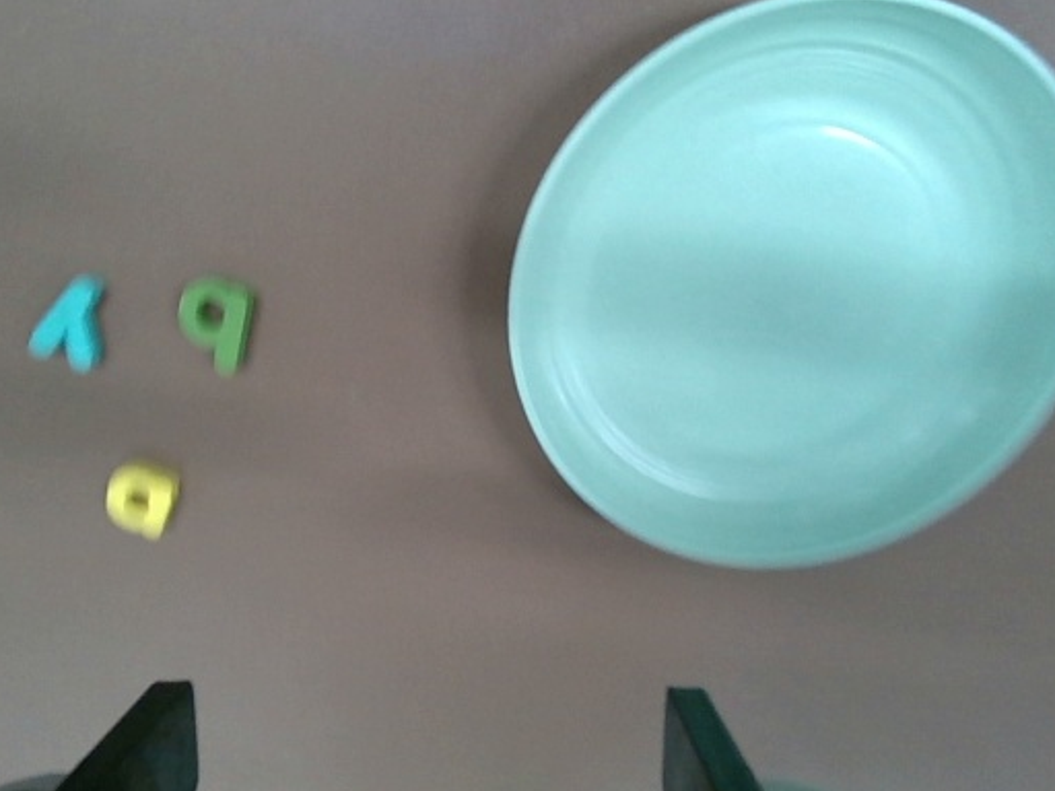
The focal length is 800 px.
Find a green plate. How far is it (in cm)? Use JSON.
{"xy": [814, 268], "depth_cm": 28.1}
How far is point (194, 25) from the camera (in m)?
0.26
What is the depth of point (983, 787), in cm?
38.4
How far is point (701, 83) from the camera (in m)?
0.25
